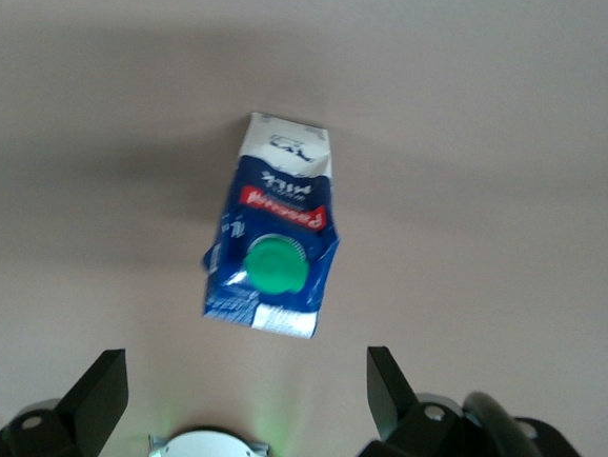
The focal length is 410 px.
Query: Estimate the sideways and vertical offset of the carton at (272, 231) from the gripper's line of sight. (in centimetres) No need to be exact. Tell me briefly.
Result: Correction is 1 centimeter right and 4 centimeters up.
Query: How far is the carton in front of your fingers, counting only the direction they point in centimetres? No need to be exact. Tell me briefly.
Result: Approx. 8 centimeters.
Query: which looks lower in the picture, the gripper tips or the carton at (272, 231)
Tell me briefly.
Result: The gripper tips are lower in the picture.
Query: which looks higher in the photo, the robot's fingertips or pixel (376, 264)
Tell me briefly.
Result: In the photo, pixel (376, 264) appears higher than the robot's fingertips.
